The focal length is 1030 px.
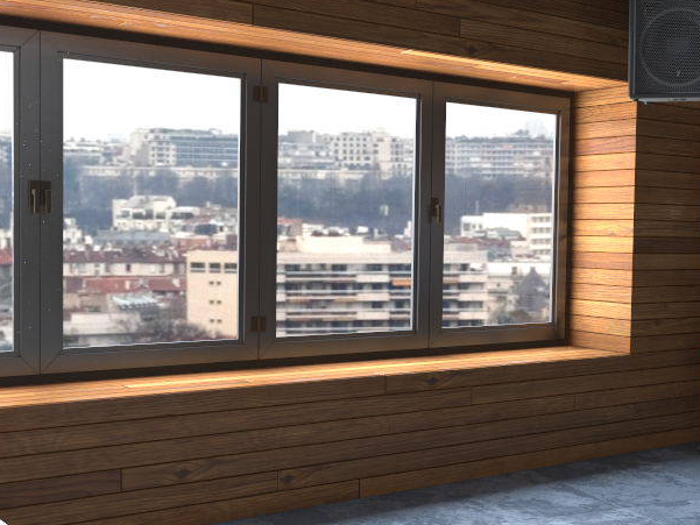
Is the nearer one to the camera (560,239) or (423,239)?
(423,239)

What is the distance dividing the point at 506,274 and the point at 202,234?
1.76 meters

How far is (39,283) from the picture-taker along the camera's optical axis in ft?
13.7

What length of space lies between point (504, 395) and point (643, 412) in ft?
3.32

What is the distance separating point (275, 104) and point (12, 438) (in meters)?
1.87

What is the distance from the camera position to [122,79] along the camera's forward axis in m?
4.34

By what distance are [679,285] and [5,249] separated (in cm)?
347

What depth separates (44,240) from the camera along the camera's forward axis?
13.7 feet

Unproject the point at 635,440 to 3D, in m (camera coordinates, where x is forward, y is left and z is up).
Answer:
(5.42, -1.53, -0.95)

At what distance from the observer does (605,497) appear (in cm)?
447

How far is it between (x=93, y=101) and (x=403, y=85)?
1.53 m

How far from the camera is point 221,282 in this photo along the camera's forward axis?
4602mm

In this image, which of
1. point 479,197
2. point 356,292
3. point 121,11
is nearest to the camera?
point 121,11

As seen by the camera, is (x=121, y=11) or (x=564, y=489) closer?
(x=121, y=11)

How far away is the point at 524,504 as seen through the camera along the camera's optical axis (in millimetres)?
4360

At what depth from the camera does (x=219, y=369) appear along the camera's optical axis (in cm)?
460

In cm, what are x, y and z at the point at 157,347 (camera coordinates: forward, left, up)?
(445, 81, -36)

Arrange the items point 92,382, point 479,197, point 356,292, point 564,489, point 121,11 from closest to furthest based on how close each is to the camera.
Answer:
point 121,11 < point 92,382 < point 564,489 < point 356,292 < point 479,197

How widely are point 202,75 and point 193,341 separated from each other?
1150 mm

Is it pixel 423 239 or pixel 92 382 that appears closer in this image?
pixel 92 382

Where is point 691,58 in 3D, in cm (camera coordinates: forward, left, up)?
(472, -159, 95)

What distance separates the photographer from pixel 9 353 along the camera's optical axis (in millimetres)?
4121

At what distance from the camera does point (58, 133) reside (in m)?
4.20
